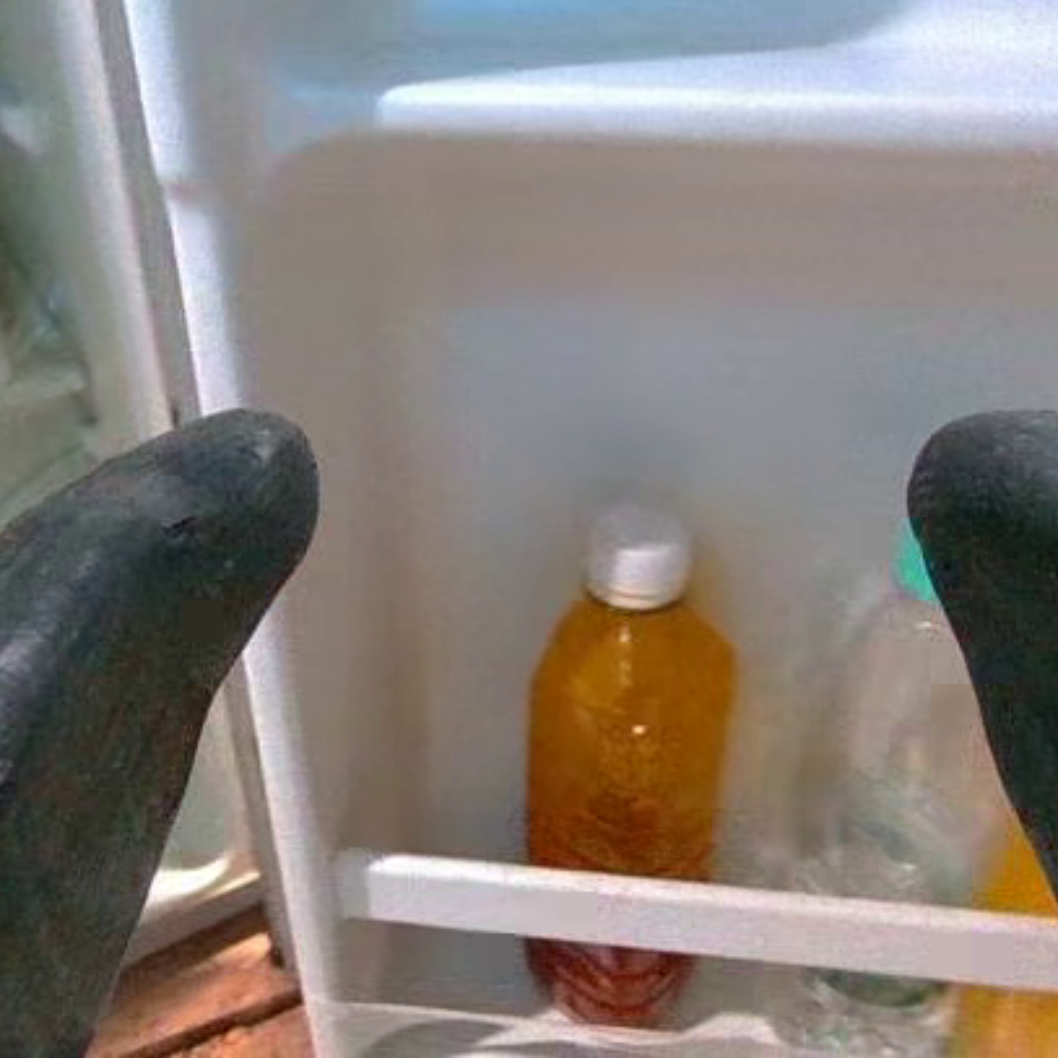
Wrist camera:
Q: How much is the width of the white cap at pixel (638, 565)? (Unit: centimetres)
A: 2.8 cm
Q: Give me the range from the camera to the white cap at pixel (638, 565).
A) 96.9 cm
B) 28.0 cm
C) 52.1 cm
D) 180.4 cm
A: B
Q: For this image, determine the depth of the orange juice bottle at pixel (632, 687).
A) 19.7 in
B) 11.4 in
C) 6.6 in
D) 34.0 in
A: B
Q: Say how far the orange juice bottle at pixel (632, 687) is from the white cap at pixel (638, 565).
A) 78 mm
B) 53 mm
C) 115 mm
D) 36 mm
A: D
